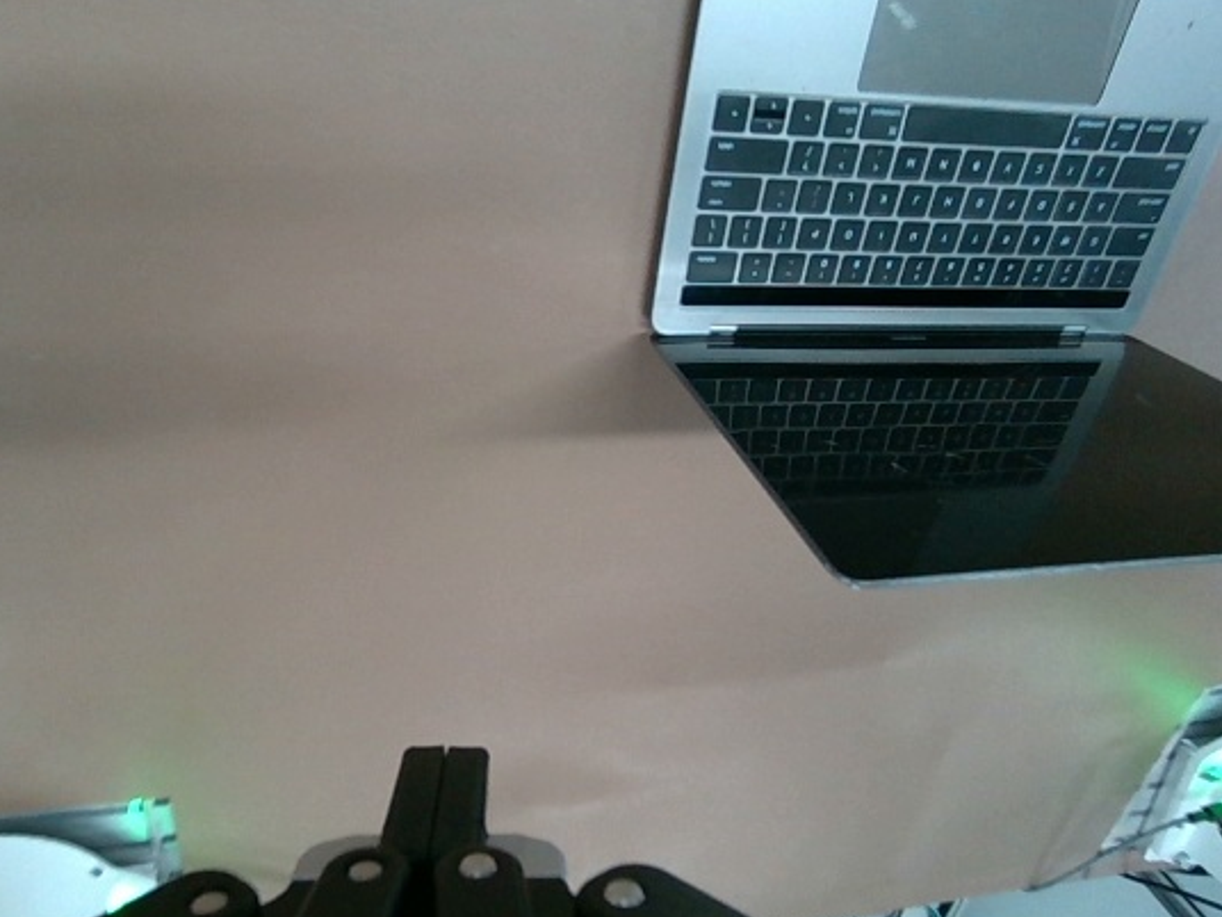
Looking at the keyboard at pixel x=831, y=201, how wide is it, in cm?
10
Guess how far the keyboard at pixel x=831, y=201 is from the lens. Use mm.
441
